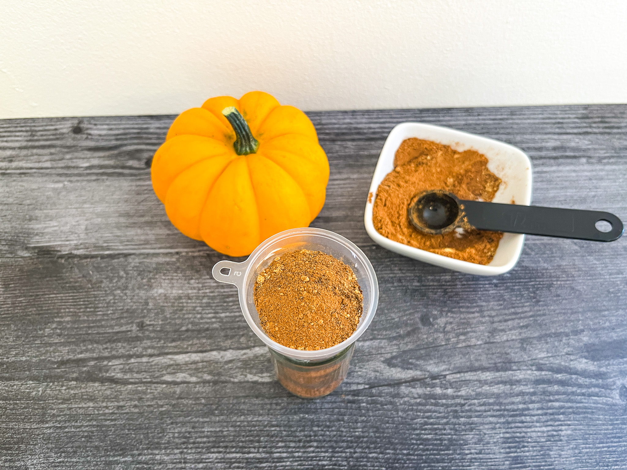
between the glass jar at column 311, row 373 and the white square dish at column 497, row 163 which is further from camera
The white square dish sits farther back.
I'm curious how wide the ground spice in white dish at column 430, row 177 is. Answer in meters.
Looks like 0.070 m.
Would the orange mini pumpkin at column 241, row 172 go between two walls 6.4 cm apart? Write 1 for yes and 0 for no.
0
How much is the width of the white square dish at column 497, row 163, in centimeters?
7.8 cm or so.
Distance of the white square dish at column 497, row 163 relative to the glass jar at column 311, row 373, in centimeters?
Looks like 16.1 cm.
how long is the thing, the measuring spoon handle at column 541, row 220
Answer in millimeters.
Roughly 84 mm at its longest.
